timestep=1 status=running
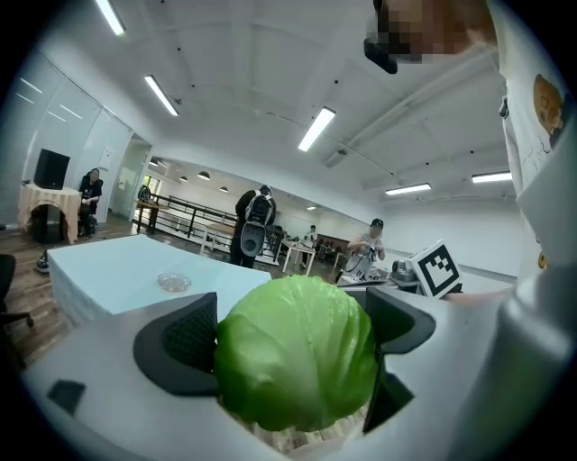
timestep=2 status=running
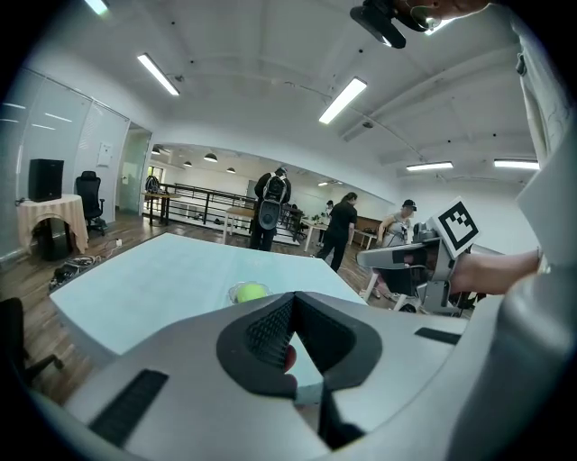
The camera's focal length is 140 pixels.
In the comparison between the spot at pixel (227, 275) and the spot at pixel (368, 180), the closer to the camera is the spot at pixel (227, 275).
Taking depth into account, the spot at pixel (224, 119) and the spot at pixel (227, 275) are 11.9 feet apart.
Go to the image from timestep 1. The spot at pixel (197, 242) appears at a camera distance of 10.1 feet.
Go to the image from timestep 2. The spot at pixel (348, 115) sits 7.7 feet from the camera.
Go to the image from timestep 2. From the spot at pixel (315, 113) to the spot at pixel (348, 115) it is 2.7 feet.
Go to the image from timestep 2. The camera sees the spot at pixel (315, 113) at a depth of 8.9 feet.
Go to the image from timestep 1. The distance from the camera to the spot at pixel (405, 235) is 11.3 feet.
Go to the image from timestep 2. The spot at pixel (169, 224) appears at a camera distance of 8.3 feet.
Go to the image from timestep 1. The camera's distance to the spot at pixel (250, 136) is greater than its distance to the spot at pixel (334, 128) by 2.4 feet.
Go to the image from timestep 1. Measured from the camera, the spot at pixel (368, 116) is 5.9 feet away.
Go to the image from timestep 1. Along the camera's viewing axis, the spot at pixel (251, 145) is 10.3 feet out.
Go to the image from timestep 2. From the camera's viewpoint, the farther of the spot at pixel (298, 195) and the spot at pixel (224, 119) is the spot at pixel (298, 195).
